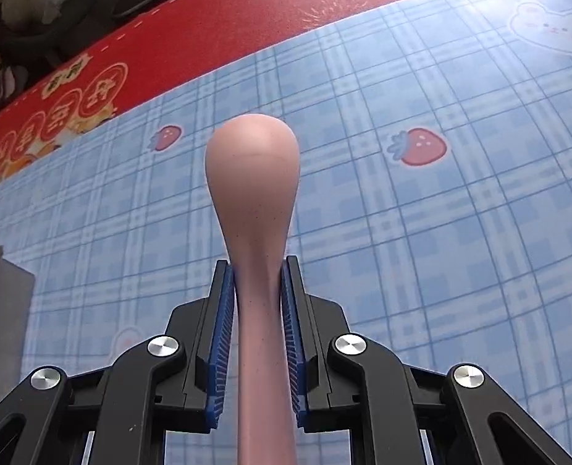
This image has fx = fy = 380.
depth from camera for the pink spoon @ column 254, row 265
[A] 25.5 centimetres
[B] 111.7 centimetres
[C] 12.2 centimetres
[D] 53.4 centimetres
[C] 12.2 centimetres
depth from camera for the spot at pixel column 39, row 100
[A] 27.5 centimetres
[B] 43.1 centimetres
[B] 43.1 centimetres
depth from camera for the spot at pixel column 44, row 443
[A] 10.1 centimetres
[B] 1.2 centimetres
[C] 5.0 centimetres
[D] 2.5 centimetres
[C] 5.0 centimetres
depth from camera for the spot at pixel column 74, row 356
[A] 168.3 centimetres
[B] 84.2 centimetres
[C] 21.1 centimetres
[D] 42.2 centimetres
[C] 21.1 centimetres
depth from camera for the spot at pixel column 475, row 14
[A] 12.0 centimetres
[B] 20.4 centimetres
[B] 20.4 centimetres
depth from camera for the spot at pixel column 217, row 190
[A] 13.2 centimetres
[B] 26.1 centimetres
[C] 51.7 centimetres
[A] 13.2 centimetres
